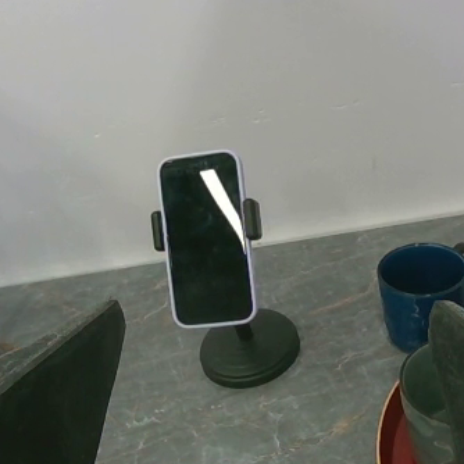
Which way along the left-right axis of the frame is the hand from the phone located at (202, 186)?
Answer:
right
Horizontally in the image, which side of the black stand located at (247, 354) is the gripper on?
Answer:
right
If someone slid the phone over to the black stand located at (247, 354), would it travel up or down in the frame?
Answer:
down
